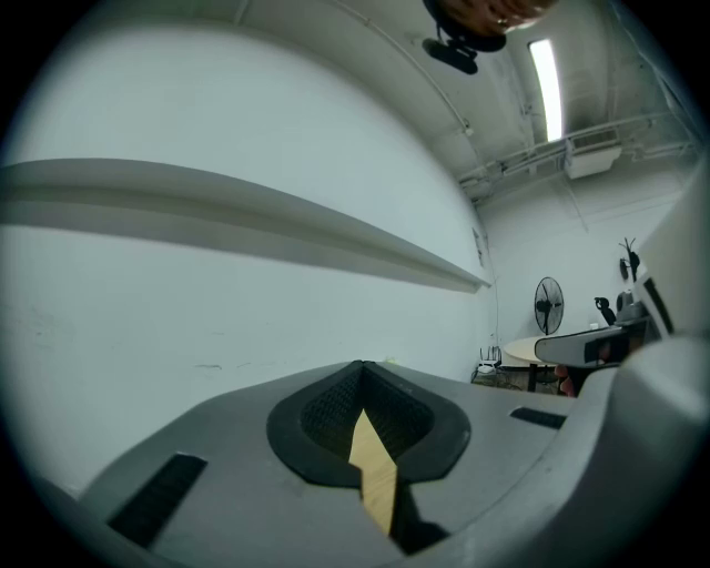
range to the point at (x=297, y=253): 58.6 cm.
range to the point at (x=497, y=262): 240.3 cm.
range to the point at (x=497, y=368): 144.6 cm.
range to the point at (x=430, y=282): 120.1 cm.
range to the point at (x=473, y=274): 154.9 cm.
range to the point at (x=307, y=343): 55.8 cm.
